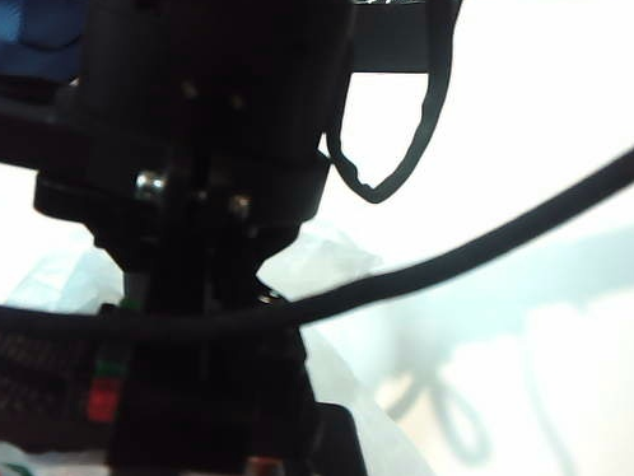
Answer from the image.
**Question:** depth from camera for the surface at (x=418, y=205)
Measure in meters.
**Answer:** about 0.373 meters

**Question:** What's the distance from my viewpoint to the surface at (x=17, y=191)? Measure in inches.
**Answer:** about 18.8 inches

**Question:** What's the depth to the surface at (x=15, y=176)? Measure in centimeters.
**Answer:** about 49.1 centimeters

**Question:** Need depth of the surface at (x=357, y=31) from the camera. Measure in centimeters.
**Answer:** about 50.3 centimeters

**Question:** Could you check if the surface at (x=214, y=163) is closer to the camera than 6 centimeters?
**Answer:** no

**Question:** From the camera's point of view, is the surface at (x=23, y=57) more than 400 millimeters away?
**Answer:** yes

